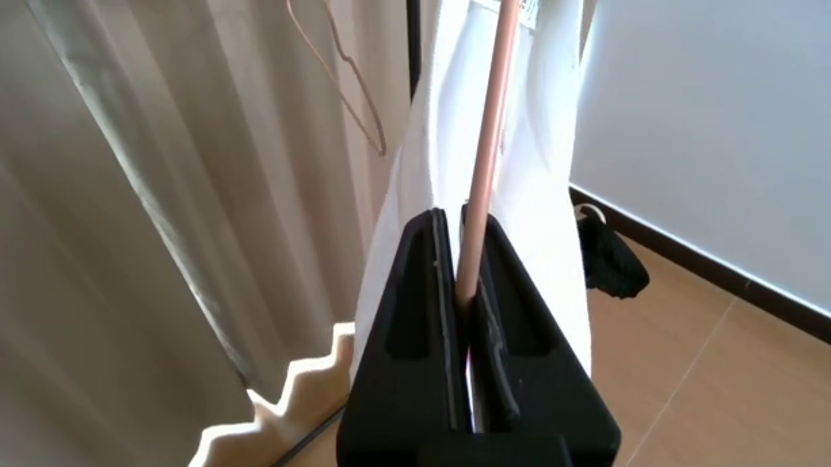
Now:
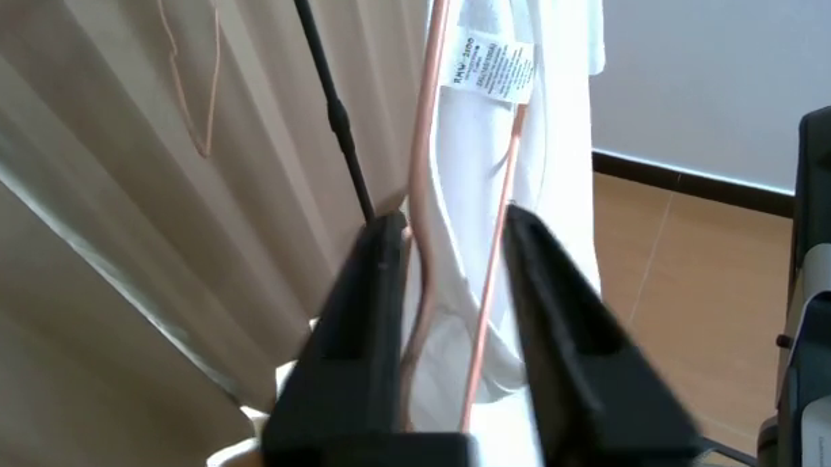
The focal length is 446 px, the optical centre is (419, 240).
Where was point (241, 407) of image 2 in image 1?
[248, 390]
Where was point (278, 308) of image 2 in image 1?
[309, 306]
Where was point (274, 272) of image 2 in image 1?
[315, 270]
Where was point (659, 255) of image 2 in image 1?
[705, 360]
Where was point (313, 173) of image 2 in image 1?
[378, 185]
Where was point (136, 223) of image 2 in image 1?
[204, 194]
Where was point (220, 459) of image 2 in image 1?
[213, 434]
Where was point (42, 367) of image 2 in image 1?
[85, 305]
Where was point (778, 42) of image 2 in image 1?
out of view
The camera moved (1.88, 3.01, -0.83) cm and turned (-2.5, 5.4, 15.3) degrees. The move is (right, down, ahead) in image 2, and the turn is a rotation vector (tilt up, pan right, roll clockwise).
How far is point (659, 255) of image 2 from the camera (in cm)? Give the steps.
Same point in image 1: (705, 360)
Lens distortion: small
Corrected for the turn = (705, 360) rotated by (2.5, -5.4, -15.3) degrees = (665, 264)
Parallax in y = 264 − 255 = 9 px, too small to triangulate
Depth by eye ≈ 147.6 cm
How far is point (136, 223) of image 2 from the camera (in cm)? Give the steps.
Same point in image 1: (204, 194)
Lens distortion: small
Corrected for the turn = (204, 194) rotated by (2.5, -5.4, -15.3) degrees = (142, 239)
Parallax in y = 239 − 223 = 16 px
Pixels from centre = 239 − 240 = -1 px
Depth = (focal length × move down − pixels from centre × move ahead) ÷ parallax = (446 × 3.01 − (-1) × (-0.83)) ÷ 16 = (1342.46 − 0.83) ÷ 16 = 1341.63 ÷ 16 = 83.9 cm
